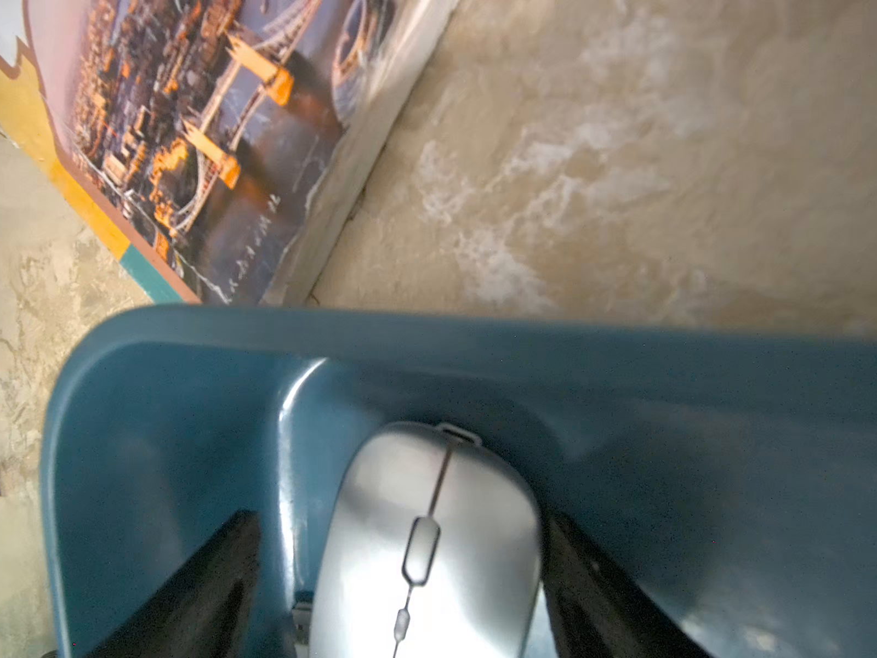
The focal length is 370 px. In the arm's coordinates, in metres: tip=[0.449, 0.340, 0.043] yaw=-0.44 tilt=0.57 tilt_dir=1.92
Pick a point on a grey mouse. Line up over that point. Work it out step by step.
Grey mouse: pixel (429, 574)
Where the gripper would land: (401, 536)
Gap right in the image ~ 0.008 m
Gap up in the image ~ -0.007 m
Image right, in the arm's axes = (cos(yaw), sin(yaw)) = (cos(-0.44), sin(-0.44)) = (0.905, -0.426)
Image up, in the arm's axes = (-sin(yaw), cos(yaw)) = (0.426, 0.905)
Move = gap right * image right + gap up * image up = 0.008 * (0.905, -0.426) + (-0.007) * (0.426, 0.905) = (0.004, -0.010) m
Goal = tip + move = (0.449, 0.340) + (0.004, -0.010) = (0.453, 0.330) m
Distance to move = sqrt(0.004**2 + (-0.010)**2) = 0.011 m
Lined up to begin with (within 0.02 m)? 0.011 < 0.02, so yes
